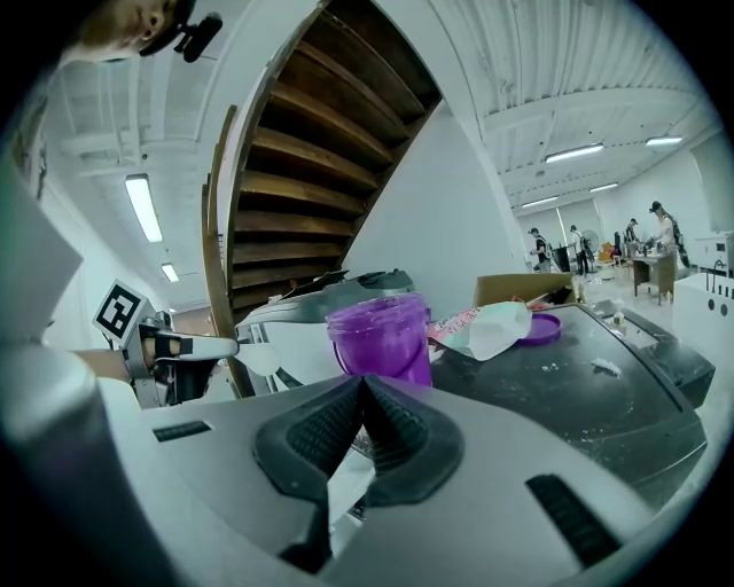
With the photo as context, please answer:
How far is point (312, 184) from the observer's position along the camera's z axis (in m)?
1.209

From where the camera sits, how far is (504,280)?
0.802 meters

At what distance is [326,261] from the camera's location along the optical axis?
204.6cm

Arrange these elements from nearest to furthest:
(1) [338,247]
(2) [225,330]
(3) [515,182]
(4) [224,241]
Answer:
(4) [224,241]
(2) [225,330]
(1) [338,247]
(3) [515,182]

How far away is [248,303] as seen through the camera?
144.1 centimetres

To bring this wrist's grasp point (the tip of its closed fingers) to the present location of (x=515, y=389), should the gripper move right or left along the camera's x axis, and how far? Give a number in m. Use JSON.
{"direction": "right", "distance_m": 0.226}

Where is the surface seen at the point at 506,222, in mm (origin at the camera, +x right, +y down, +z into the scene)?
(1113, -550, 1123)

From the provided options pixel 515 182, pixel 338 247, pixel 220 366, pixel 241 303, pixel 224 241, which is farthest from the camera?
pixel 515 182

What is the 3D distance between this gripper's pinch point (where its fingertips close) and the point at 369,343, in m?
0.112

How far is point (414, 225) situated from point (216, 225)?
5.832 ft

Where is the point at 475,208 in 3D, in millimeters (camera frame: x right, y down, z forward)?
(852, -662, 1169)

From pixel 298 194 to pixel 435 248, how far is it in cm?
117.2

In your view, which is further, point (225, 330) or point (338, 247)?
point (338, 247)

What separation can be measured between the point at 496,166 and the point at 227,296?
14.368ft

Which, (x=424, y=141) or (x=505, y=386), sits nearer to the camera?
(x=505, y=386)

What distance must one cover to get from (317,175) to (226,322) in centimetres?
139.2

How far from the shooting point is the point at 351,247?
1924 millimetres

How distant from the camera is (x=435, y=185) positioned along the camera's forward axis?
128.6 cm

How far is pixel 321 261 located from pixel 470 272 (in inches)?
62.18

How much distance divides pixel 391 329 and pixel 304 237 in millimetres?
1581

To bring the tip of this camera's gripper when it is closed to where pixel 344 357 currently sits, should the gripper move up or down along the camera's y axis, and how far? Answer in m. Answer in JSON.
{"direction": "down", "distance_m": 0.047}

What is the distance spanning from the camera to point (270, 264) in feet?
5.029

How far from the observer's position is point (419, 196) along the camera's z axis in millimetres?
1385

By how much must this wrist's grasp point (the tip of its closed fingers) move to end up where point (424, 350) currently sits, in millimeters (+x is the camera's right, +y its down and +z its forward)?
(92, 35, 137)

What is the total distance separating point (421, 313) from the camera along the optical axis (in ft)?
0.785

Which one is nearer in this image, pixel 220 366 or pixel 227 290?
pixel 220 366

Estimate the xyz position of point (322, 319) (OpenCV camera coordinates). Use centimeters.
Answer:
(-14.9, 9.3, 55.5)
